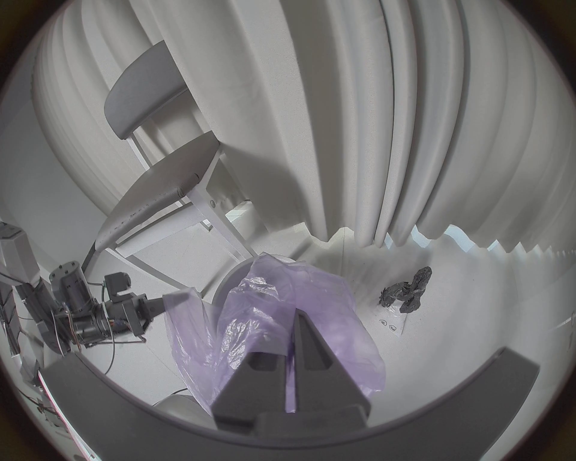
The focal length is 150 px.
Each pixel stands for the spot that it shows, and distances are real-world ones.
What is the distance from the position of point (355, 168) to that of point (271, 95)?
0.264 metres

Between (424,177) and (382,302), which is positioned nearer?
(424,177)

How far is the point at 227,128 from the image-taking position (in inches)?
12.35

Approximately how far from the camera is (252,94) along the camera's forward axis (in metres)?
0.270

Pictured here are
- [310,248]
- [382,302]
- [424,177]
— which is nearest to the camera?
[424,177]

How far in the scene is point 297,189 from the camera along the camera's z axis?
47.9 centimetres

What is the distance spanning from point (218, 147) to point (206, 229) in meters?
0.570

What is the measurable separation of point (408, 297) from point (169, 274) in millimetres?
1020

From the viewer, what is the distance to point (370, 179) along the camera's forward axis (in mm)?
301

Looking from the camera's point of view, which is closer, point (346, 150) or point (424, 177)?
point (424, 177)

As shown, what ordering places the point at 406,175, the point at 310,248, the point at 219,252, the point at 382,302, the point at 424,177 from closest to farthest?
the point at 424,177
the point at 406,175
the point at 382,302
the point at 310,248
the point at 219,252

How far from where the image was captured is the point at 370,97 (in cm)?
17.6

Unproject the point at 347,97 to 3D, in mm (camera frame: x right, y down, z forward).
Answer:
(119, -269, 237)

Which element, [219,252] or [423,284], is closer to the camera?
[423,284]

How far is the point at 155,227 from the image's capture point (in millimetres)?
248

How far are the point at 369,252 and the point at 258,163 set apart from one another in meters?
0.468

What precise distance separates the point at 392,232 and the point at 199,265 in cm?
82.6

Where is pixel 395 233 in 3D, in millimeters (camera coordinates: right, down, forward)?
(348, 6, 440)

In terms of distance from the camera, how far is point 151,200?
0.658 ft

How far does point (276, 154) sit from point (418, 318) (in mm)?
639

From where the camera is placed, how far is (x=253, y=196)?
490 millimetres

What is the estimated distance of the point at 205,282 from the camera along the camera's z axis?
61.4 cm

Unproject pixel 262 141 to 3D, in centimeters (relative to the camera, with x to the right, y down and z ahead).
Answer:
(-6.5, -23.2, 36.2)
